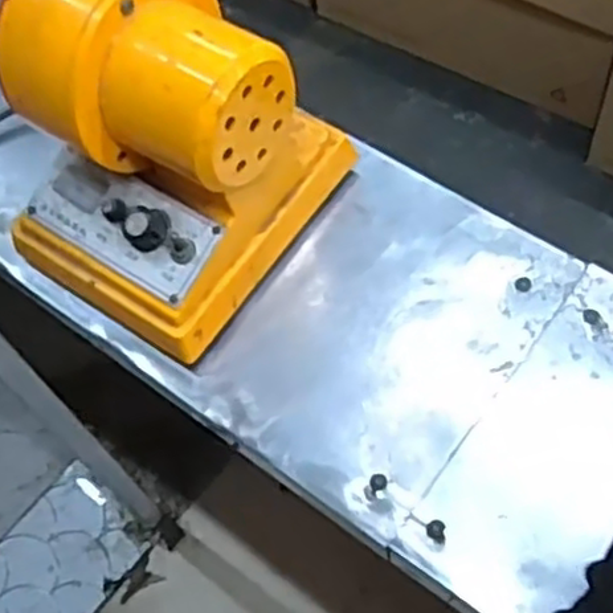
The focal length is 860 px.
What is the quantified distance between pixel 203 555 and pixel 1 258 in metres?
0.776

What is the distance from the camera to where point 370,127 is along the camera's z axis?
667 mm

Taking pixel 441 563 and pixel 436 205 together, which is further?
pixel 436 205

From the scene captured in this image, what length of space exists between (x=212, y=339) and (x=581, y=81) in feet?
1.013

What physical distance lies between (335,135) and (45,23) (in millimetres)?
203

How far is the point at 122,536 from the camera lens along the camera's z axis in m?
1.330

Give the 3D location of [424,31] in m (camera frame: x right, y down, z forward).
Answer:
(0.092, -0.212, 0.675)

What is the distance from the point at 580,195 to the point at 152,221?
30.0 cm

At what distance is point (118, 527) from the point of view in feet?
4.388

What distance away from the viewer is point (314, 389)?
0.555 metres

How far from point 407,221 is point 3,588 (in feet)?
3.344

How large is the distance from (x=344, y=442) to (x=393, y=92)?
0.300m

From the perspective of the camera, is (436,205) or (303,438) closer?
(303,438)

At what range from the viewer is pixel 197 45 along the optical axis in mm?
484

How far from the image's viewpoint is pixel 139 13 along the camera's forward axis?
1.594ft

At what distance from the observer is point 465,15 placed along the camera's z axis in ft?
2.082

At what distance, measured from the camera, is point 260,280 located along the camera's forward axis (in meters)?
0.585

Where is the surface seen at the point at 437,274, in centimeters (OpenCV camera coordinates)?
(8.8, -2.1, 57.8)

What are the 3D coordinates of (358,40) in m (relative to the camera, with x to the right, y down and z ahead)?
(0.043, -0.217, 0.717)

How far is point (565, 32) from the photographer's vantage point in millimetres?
579
